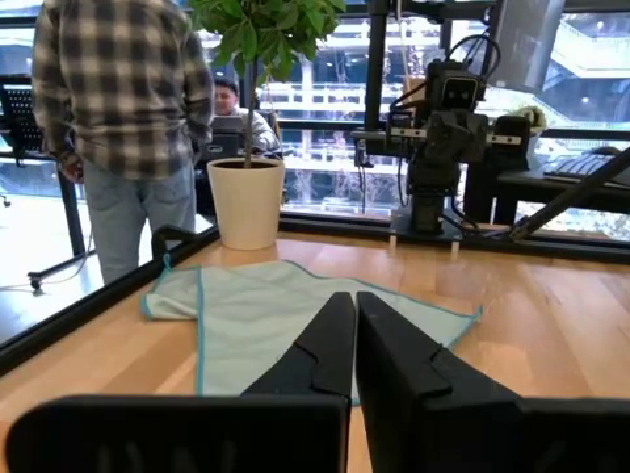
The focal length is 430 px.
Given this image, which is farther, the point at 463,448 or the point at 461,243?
the point at 461,243

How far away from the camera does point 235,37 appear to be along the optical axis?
0.559 metres

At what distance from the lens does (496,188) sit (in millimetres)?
939

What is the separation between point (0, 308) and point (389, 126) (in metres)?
2.534

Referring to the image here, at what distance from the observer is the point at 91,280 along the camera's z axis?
2649 millimetres

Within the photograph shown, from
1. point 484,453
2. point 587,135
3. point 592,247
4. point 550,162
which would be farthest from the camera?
point 587,135

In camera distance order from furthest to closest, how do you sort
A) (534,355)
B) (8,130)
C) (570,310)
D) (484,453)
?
(8,130), (570,310), (534,355), (484,453)

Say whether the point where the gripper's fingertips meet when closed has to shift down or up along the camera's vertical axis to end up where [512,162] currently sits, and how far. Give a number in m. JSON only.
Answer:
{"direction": "up", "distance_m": 0.186}

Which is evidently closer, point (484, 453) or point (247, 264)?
point (484, 453)

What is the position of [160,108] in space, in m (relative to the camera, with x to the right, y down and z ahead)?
(-0.446, -0.370, 1.231)

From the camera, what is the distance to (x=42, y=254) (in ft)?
9.989

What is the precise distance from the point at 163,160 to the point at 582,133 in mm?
2717

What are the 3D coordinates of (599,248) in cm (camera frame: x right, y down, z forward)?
(44.3, 2.0, 65.4)

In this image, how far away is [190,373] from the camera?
38.7 cm

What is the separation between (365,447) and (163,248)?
0.469m

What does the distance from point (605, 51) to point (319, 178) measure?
198.0cm

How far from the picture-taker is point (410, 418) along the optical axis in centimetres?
6.3

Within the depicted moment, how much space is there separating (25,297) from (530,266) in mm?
2666

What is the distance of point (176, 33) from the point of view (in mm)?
1201

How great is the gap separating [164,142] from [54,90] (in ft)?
1.113

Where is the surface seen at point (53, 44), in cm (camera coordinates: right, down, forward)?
(-72.7, -53.4, 117.8)

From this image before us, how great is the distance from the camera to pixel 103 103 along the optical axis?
118.1 centimetres

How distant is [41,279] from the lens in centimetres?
261.8

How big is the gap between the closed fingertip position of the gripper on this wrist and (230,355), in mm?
333

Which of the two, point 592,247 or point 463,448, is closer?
point 463,448

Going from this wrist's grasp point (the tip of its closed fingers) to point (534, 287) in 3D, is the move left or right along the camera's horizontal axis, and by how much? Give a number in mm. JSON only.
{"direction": "right", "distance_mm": 284}

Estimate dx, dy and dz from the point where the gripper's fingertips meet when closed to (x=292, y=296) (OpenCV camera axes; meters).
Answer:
(-0.039, 0.052, 0.408)
